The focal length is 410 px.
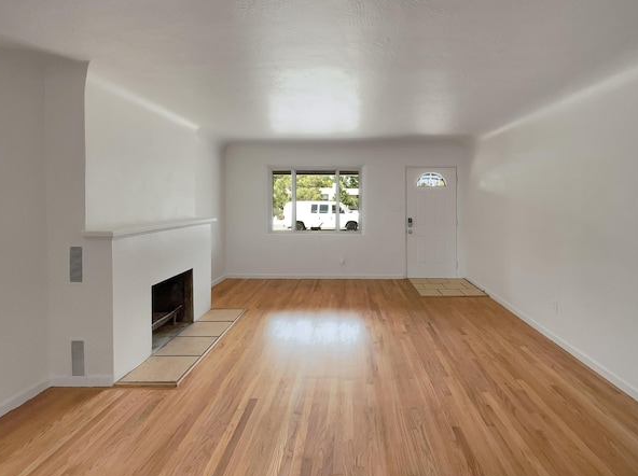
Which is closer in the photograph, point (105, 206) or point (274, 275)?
point (105, 206)

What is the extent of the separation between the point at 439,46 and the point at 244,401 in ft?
8.83

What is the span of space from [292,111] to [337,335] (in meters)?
2.46

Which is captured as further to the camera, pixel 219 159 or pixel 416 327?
pixel 219 159

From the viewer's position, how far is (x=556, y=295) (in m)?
4.04

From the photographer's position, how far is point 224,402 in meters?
2.83

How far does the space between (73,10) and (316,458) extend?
2.65 meters

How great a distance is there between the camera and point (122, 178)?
11.4 feet

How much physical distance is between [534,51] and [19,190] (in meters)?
3.54

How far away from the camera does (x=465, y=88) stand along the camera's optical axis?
3548 mm

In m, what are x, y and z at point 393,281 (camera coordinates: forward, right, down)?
(7.14, 1.31, 0.76)

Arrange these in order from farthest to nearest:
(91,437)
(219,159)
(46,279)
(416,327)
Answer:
(219,159), (416,327), (46,279), (91,437)

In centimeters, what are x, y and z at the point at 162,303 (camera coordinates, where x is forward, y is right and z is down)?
(461, -179, 74)

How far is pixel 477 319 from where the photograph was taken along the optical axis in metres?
4.82

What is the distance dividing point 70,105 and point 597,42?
3.53 metres

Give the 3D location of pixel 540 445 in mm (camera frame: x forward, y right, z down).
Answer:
(2318, 1242, 1163)

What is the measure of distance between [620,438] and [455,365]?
4.00ft

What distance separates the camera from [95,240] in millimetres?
2984

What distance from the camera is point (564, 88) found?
11.3 feet

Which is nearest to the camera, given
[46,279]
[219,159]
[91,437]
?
[91,437]

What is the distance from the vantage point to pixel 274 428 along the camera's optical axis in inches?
98.3

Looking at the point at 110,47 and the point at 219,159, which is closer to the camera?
the point at 110,47

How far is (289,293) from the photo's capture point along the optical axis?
628 centimetres
